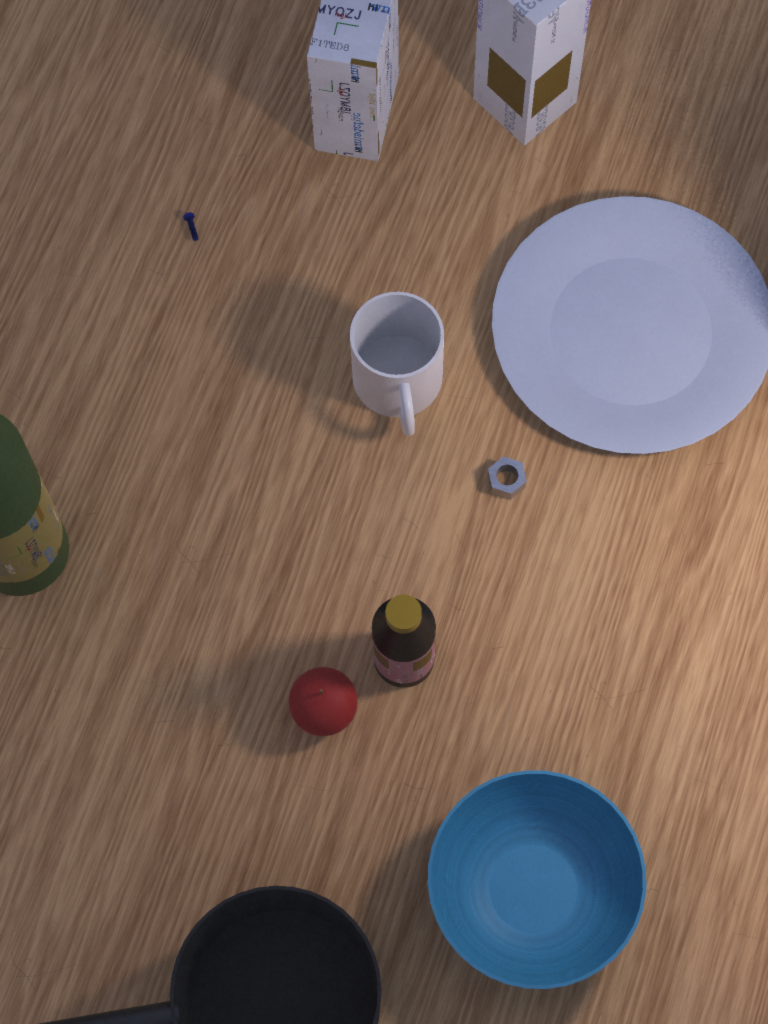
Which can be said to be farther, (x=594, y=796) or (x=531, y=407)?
(x=531, y=407)

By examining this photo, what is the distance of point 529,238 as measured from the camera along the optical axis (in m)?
1.989

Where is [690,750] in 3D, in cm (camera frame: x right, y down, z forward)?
(26.9, 20.9, 184.6)

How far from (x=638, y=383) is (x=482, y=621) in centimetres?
27.3

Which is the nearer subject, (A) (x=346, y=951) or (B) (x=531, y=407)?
(A) (x=346, y=951)

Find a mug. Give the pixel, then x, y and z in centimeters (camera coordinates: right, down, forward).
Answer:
(397, 350), at (1.3, -15.1, 197.3)

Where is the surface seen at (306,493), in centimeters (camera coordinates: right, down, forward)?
(-7.1, -1.7, 193.0)

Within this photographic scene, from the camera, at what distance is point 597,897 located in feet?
5.884

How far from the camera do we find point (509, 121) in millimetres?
2036

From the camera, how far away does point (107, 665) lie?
6.161 feet

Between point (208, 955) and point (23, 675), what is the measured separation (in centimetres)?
30.1

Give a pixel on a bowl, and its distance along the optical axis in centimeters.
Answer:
(537, 879), 180.5 centimeters

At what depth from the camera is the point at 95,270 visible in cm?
200.9

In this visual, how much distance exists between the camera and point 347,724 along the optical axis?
1.826 m

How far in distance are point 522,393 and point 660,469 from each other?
145 millimetres

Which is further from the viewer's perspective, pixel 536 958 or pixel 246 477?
pixel 246 477

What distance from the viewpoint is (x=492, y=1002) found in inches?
69.89

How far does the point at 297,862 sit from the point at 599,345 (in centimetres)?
55.8

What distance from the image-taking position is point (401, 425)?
1952 millimetres
